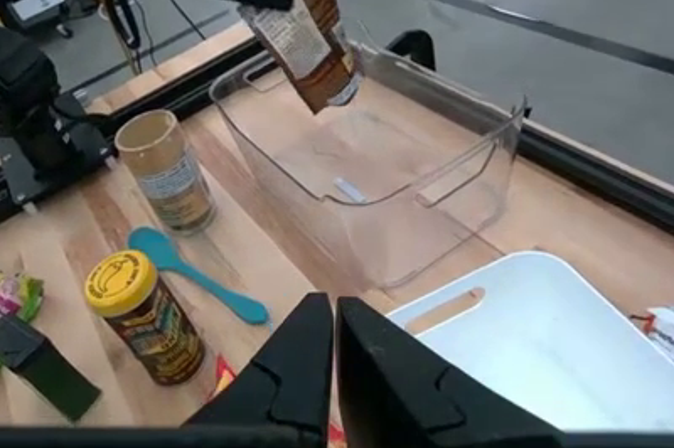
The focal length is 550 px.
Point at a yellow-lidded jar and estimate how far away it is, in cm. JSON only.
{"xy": [127, 292], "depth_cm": 35.5}
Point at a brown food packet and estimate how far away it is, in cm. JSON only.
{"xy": [300, 34], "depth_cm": 42.1}
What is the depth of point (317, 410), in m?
0.062
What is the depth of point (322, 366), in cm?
7.4
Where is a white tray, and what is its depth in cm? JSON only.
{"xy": [543, 341], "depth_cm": 36.3}
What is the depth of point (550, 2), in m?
2.499
